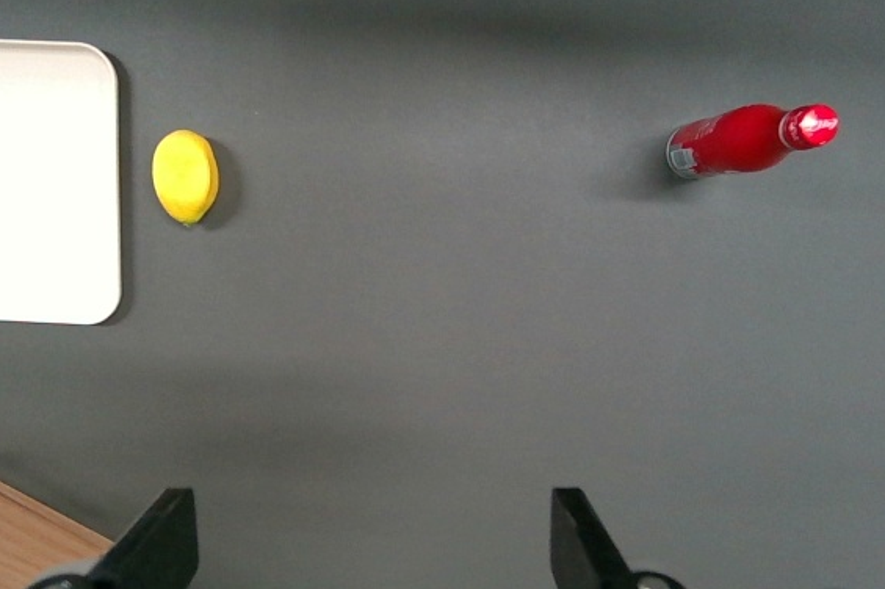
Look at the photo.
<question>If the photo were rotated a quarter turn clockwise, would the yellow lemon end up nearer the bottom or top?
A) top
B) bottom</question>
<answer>A) top</answer>
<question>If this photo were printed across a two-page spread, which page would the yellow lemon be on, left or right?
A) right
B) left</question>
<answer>B) left</answer>
